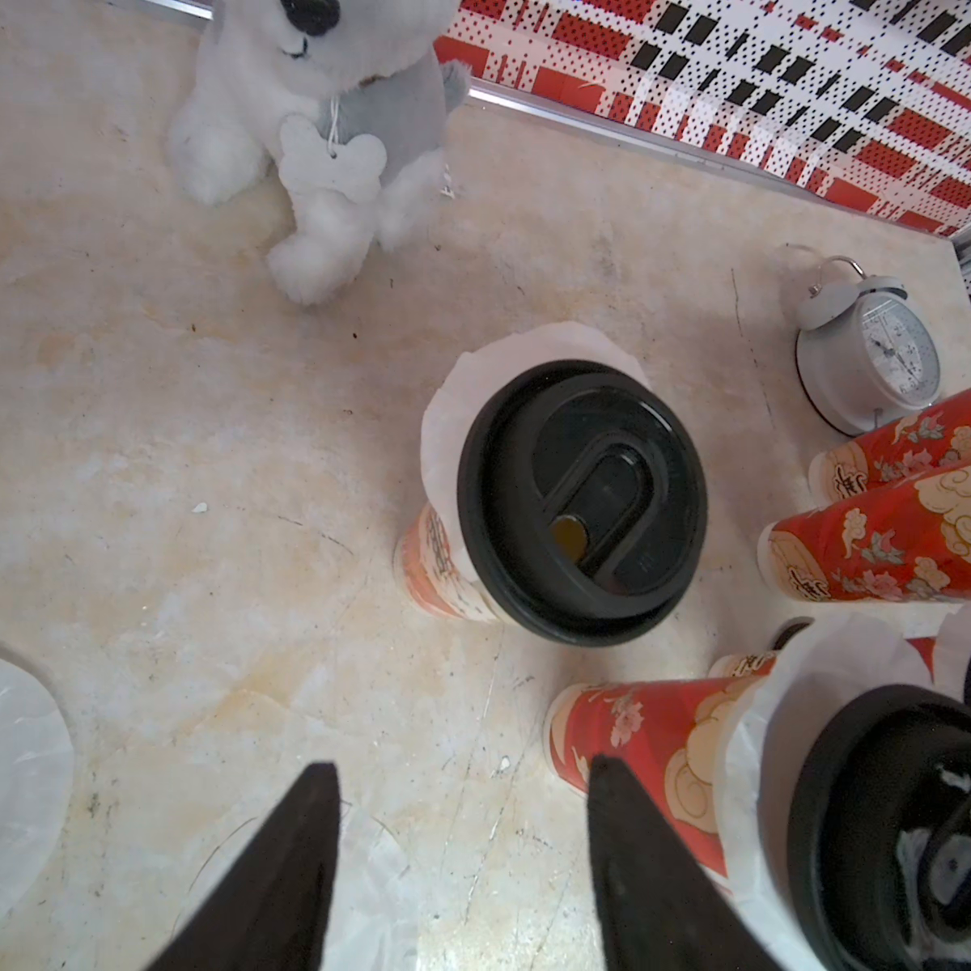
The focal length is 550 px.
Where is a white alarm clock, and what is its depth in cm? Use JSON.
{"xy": [866, 341], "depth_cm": 46.1}
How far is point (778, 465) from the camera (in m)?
0.459
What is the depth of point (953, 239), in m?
0.682
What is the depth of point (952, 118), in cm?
54.1
